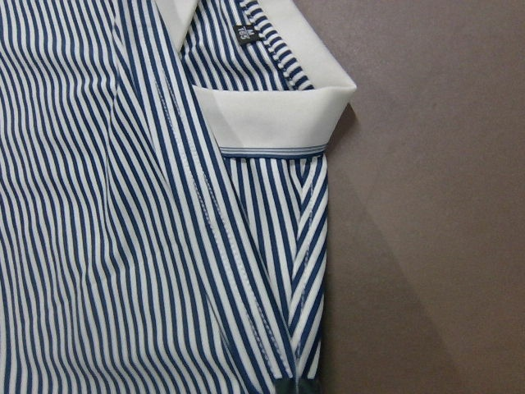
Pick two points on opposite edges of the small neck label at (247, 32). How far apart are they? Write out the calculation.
Real size: about 1.4 cm
Edges: (236, 36), (255, 30)
Size in the image = sqrt((255 - 236)^2 + (36 - 30)^2) = 20 px
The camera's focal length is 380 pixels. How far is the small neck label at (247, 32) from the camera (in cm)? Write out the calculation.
Distance = focal length * real size / size in the image = 380 * 1.4 / 20 = 26.6 cm
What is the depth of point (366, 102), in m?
0.245
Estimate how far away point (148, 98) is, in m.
0.271
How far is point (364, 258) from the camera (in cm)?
23.6
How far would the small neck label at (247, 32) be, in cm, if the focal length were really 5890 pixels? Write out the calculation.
Distance = focal length * real size / size in the image = 5890 * 1.4 / 20 = 412.3 cm
